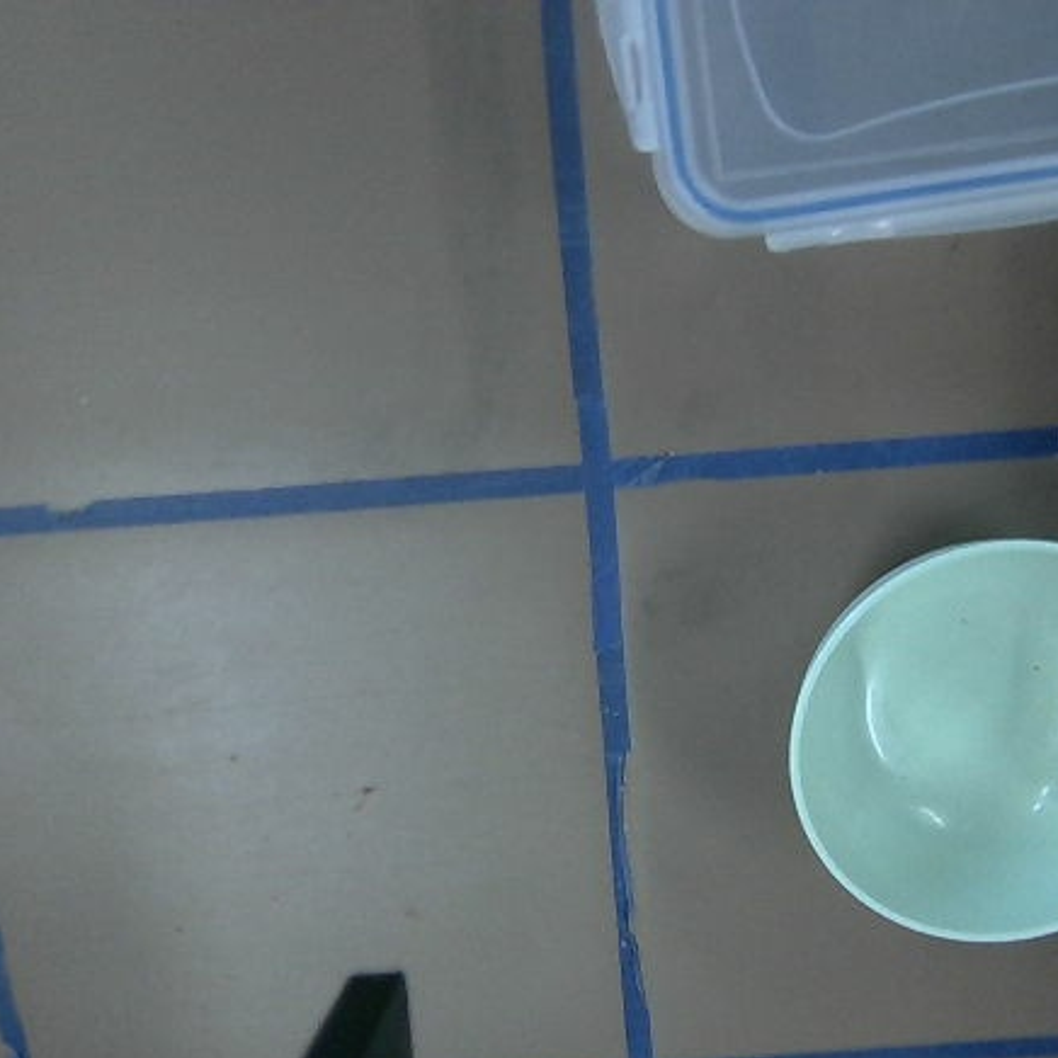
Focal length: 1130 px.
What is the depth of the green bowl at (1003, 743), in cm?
37.2
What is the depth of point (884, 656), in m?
0.40
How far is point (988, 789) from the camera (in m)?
0.41
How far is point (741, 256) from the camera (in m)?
0.37
